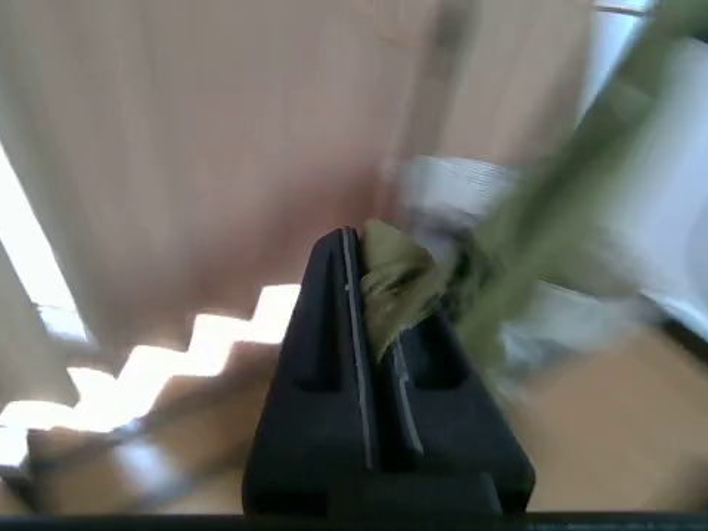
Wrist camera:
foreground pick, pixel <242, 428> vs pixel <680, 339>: pixel <242, 428>
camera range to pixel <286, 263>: 104.0 centimetres
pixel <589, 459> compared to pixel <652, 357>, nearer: pixel <589, 459>
